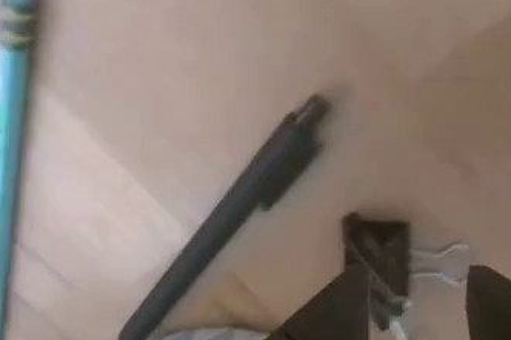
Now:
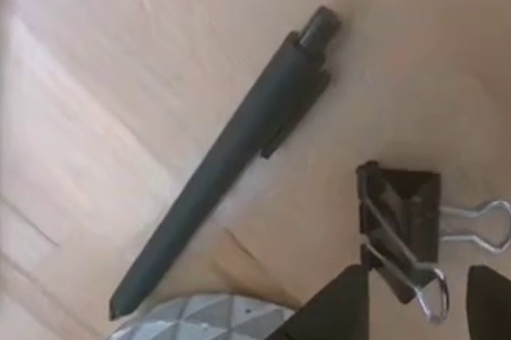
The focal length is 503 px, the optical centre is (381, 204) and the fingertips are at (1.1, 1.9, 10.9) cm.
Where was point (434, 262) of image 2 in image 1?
[406, 295]
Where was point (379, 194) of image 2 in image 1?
[360, 240]
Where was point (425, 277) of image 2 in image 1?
[398, 309]
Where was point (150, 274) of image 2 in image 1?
[158, 309]
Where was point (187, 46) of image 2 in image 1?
[196, 121]
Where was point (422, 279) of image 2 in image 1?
[397, 310]
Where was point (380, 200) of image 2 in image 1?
[362, 245]
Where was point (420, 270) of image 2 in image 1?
[396, 302]
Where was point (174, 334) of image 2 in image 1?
out of view
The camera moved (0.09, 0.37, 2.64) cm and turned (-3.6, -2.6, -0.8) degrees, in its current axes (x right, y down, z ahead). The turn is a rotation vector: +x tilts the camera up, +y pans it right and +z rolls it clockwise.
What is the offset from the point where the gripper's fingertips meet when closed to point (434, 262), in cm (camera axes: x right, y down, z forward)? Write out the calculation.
Same point in image 1: (406, 295)
Lens distortion: small
Without the rotation = (406, 295) rotated by (3.6, 2.6, 0.8) degrees = (428, 263)
Shift in x = 428 - 434 = -6 px, too small to triangulate
Estimated depth ≈ 11.9 cm
Right of the camera = (x - centre x) * depth / focal length = (434 - 381) * 11.9 / 503 = 1.3 cm
Down from the camera = (y - centre y) * depth / focal length = (262 - 204) * 11.9 / 503 = 1.4 cm
Offset = (right, down, depth) - fingertips = (1.3, 1.4, 11.9) - (1.1, 1.9, 10.9) = (0.2, -0.5, 1.0) cm
If I closed now, would that point be between the fingertips? maybe
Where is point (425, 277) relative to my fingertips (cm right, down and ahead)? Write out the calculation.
Same point in image 1: (398, 309)
Lens distortion: small
Without the rotation = (398, 309) rotated by (3.6, 2.6, 0.8) degrees = (419, 277)
Shift in x = 419 - 425 = -6 px, too small to triangulate
Estimated depth ≈ 12.1 cm
Right of the camera = (x - centre x) * depth / focal length = (425 - 381) * 12.1 / 503 = 1.1 cm
Down from the camera = (y - centre y) * depth / focal length = (277 - 204) * 12.1 / 503 = 1.8 cm
Offset = (right, down, depth) - fingertips = (1.1, 1.8, 12.1) - (1.1, 1.9, 10.9) = (0.0, -0.1, 1.2) cm
If I closed now, would that point be between the fingertips? maybe
